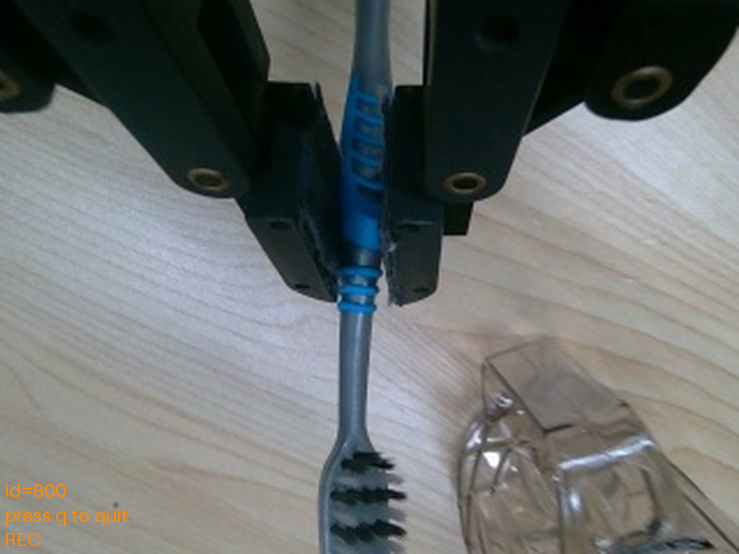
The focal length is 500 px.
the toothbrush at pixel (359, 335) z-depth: 10.0 cm
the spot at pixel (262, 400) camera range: 18.5 cm
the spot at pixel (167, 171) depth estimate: 7.4 cm
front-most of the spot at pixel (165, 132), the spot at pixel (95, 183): The spot at pixel (165, 132)
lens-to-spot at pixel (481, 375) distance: 17.6 cm
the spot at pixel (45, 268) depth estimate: 17.4 cm
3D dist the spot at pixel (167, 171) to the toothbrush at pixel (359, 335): 4.6 cm
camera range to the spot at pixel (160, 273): 17.4 cm
